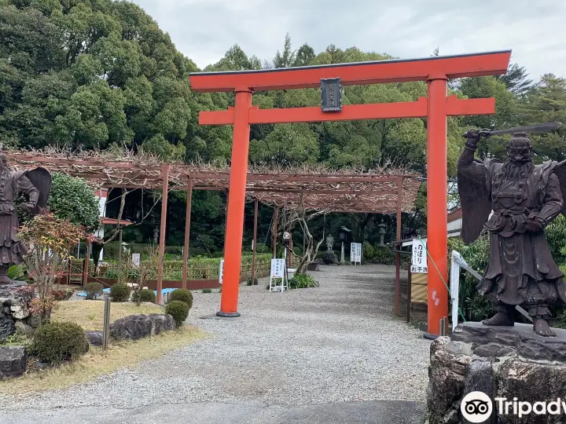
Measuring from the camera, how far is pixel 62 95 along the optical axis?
19.0 meters

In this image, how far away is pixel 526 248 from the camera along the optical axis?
14.5 ft

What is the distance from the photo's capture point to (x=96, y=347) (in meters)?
6.69

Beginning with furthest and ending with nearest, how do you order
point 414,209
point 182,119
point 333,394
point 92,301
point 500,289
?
point 414,209 → point 182,119 → point 92,301 → point 333,394 → point 500,289

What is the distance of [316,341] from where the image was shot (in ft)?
26.7

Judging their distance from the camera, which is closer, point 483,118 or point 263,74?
point 263,74

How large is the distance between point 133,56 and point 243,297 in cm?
1289

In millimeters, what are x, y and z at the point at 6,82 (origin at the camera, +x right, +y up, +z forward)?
(-11028, 5165, 18850)

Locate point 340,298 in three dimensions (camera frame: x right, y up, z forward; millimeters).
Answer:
(1734, -2603, 14224)

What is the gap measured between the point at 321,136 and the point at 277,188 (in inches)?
494

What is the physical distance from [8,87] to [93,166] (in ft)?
34.3

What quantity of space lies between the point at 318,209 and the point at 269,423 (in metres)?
16.7

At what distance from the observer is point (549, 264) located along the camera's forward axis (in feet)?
14.1

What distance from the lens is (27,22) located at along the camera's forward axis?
19.6 meters

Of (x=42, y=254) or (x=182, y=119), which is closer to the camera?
(x=42, y=254)

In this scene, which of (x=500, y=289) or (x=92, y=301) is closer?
(x=500, y=289)

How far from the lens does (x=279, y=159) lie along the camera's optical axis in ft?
81.7

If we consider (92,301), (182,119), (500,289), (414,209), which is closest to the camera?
(500,289)

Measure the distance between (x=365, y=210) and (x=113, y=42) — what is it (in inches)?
530

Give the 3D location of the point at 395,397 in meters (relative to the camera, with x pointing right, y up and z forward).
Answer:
(1.22, -2.03, 5.19)

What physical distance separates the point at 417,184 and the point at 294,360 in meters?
8.84

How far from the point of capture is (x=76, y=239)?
690cm

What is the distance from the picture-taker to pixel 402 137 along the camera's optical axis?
24305 mm
